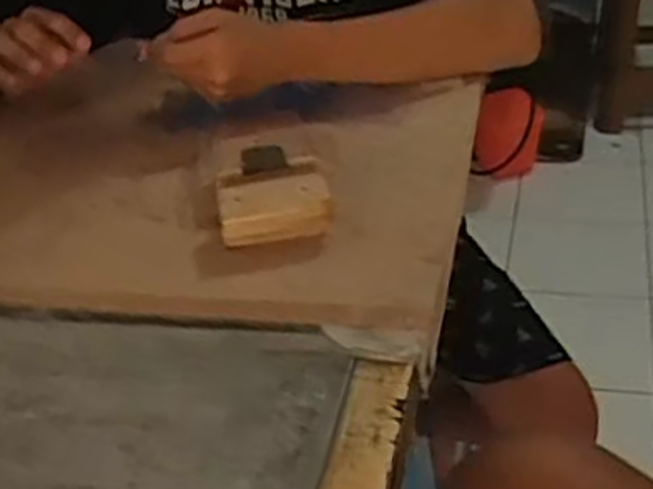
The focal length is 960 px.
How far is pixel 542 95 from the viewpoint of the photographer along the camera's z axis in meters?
2.637

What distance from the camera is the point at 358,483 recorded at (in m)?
0.501

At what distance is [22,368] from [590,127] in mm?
2403

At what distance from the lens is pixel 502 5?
0.911 metres

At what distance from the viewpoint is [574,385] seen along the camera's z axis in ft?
3.665

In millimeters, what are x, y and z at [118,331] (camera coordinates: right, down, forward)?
(-137, 57, 627)

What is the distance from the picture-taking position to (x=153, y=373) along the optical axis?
591 millimetres

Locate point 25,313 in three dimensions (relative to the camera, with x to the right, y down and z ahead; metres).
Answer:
(-0.208, 0.048, 0.653)

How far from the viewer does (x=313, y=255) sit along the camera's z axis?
671mm

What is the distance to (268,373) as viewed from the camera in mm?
574

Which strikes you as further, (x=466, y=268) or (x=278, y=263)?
(x=466, y=268)

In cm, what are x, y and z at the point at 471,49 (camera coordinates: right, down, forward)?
(13.8, -18.7, 91.4)

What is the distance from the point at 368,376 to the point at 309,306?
7.1cm

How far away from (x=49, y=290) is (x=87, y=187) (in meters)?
0.151

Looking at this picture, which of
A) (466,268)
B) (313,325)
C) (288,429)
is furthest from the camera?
(466,268)

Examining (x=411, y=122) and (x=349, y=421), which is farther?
(x=411, y=122)

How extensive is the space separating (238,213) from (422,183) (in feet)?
0.504

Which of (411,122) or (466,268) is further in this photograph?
(466,268)

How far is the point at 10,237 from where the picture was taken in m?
0.719

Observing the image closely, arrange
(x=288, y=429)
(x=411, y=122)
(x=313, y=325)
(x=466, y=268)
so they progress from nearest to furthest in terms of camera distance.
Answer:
(x=288, y=429)
(x=313, y=325)
(x=411, y=122)
(x=466, y=268)

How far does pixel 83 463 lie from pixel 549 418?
746 mm

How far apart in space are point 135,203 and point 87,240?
0.225 feet

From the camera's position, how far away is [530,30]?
3.069 ft
